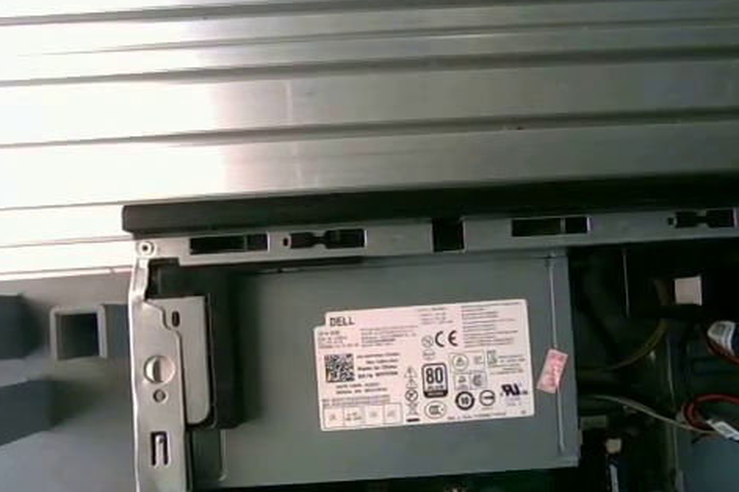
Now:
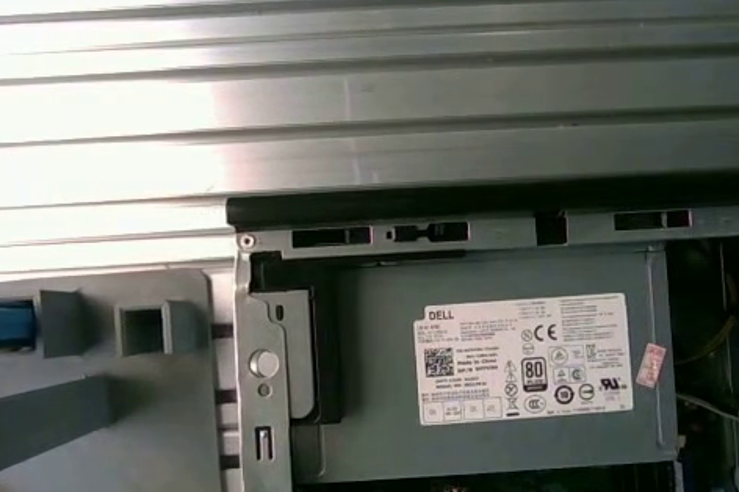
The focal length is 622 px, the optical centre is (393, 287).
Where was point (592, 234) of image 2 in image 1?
[489, 240]
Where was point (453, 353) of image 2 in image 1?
[353, 359]
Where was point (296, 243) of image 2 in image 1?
[194, 250]
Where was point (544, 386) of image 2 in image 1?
[444, 392]
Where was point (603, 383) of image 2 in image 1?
[504, 389]
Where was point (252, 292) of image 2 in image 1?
[148, 298]
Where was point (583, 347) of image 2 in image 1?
[484, 353]
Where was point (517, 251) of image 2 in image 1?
[416, 257]
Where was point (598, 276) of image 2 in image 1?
[500, 282]
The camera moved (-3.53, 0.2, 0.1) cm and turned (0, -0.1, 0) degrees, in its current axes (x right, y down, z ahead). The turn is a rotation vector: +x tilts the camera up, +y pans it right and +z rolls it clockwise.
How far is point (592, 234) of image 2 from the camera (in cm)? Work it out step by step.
Match in image 1: (489, 240)
Lens distortion: small
With the camera's turn undone = (489, 240) rotated by (0, 0.1, 0) degrees = (490, 240)
Parallax in x = 490 - 592 = -102 px
Pixels from centre = 490 - 393 = 97 px
Depth = (focal length * move right - pixels from centre * move ahead) / parallax = (622 * (-3.53) - 97 * 0.1) / (-102) = (-2195.66 - 9.7) / (-102) = -2205.36 / (-102) = 21.6 cm
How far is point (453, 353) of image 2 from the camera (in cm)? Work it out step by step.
Match in image 1: (353, 359)
Lens distortion: small
With the camera's turn undone = (353, 359) rotated by (0, 0.1, 0) degrees = (354, 359)
Parallax in x = 354 - 453 = -99 px
Pixels from centre = 354 - 393 = -39 px
Depth = (focal length * move right - pixels from centre * move ahead) / parallax = (622 * (-3.53) - (-39) * 0.1) / (-99) = (-2195.66 - (-3.9)) / (-99) = -2191.76 / (-99) = 22.1 cm
